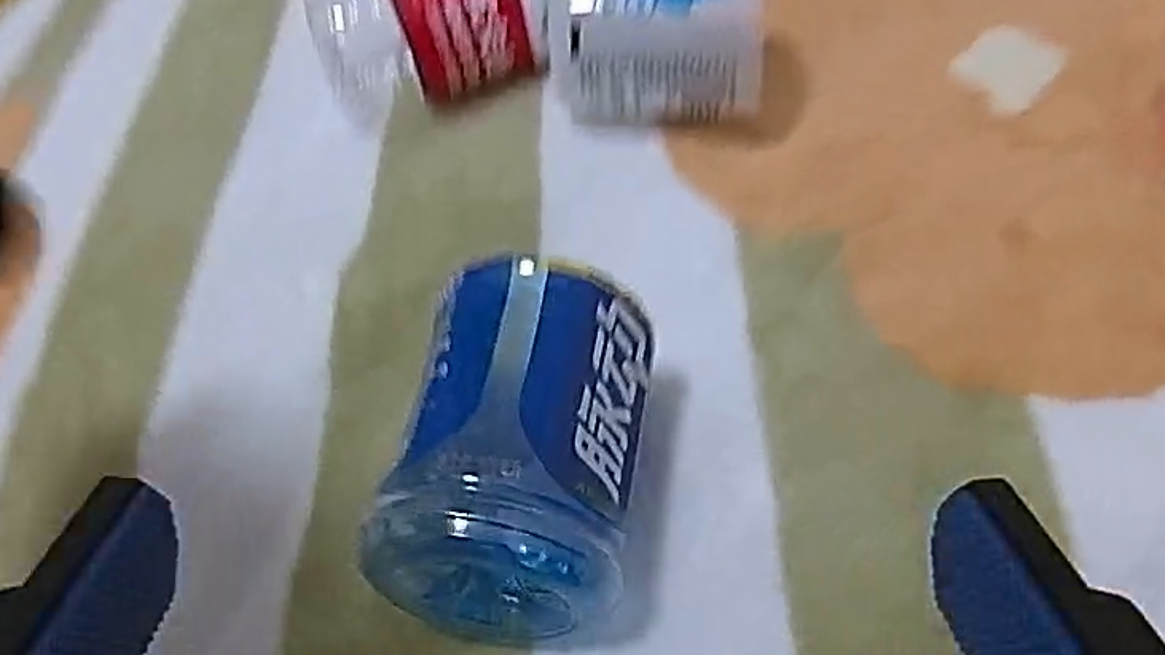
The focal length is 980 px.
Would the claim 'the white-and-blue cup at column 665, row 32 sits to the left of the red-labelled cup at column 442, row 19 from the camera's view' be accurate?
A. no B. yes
A.
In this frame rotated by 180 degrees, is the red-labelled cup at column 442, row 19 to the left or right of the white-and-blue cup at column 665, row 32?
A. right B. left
A.
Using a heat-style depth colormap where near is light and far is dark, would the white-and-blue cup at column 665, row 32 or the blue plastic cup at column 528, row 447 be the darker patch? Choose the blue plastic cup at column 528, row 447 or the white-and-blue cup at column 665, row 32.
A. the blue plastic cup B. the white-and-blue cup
B.
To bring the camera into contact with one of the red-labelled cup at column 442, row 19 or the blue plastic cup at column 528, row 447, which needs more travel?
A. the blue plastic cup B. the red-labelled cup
B.
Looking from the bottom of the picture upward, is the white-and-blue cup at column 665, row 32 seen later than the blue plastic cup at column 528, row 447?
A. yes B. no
A.
